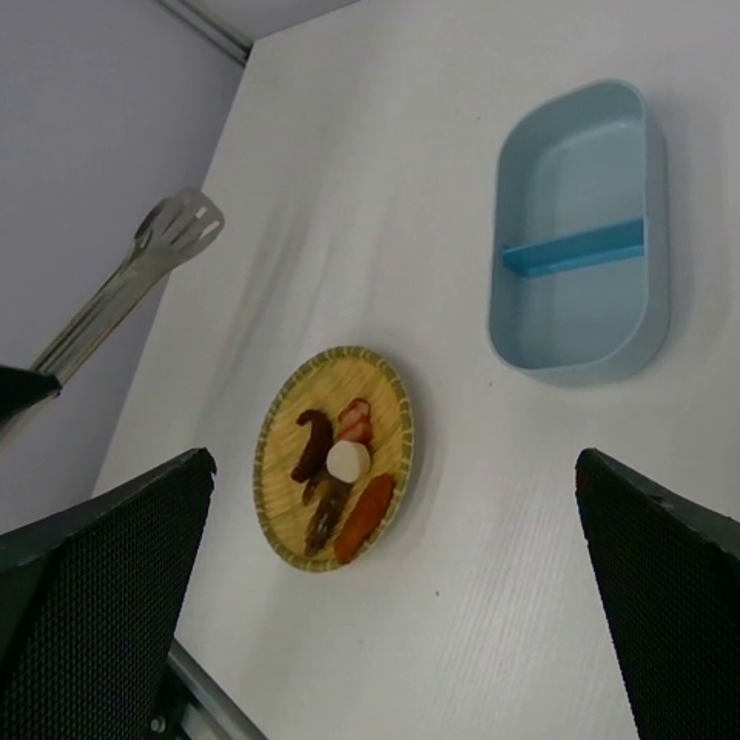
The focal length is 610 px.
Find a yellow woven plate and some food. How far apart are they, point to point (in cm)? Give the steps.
Yellow woven plate: at (338, 376), depth ≈ 50.4 cm
Food: at (366, 517), depth ≈ 41.8 cm
Difference in the image plane ≈ 10.1 cm
Depth difference = 50.4 − 41.8 = 8.6 cm
Straight-line distance = √(difference in the image plane² + depth difference²) = √(10.1² + 8.6²) = 13.3 cm
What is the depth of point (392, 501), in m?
0.422
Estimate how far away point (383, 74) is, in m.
0.607
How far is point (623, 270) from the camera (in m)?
0.374
